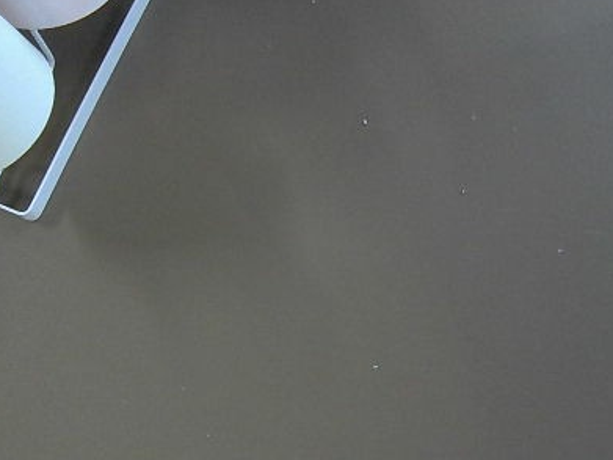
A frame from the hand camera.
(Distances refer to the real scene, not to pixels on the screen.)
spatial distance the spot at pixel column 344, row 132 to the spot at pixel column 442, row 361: 13.7 cm
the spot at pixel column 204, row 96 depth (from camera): 41.5 cm
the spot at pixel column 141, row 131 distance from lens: 41.1 cm
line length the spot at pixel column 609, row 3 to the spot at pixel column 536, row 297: 17.9 cm
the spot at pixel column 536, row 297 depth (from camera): 38.9 cm
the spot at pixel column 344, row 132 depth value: 41.0 cm
